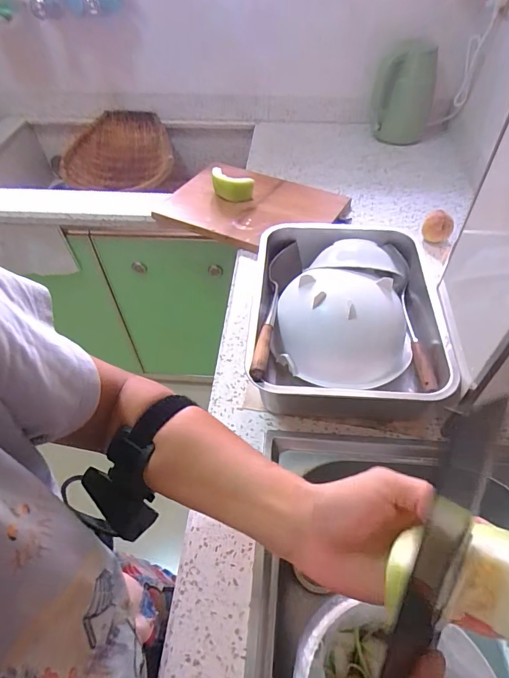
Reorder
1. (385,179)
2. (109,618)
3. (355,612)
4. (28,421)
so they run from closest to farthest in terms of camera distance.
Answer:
(28,421) < (109,618) < (355,612) < (385,179)

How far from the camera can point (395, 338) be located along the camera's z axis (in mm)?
607

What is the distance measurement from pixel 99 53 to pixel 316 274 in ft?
3.409

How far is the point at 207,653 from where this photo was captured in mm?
424

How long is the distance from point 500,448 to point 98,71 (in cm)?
140.8

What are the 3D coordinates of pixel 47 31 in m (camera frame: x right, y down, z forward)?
(-0.565, -0.840, 1.171)

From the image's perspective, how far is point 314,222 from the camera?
774 mm

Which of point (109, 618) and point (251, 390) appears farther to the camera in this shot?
point (251, 390)

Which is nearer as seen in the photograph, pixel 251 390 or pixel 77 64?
pixel 251 390

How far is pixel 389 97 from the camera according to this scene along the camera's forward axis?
1158 mm

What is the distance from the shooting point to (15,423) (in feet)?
0.890

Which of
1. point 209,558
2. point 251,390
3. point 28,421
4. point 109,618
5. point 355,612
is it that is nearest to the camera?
point 28,421

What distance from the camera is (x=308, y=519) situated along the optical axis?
0.843ft

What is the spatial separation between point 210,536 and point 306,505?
0.973 feet

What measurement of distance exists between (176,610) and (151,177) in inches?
49.00

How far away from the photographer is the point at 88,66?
4.037 ft

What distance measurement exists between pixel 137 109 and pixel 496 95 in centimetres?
101.8

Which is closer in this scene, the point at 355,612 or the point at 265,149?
the point at 355,612

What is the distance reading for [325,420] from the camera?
2.002 ft

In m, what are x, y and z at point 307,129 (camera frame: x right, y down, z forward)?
(0.166, -0.652, 1.298)

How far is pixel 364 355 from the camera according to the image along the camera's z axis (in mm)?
606

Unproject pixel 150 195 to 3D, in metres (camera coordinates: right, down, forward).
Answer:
(-0.246, -0.340, 0.992)

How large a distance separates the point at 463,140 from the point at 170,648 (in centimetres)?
128.8
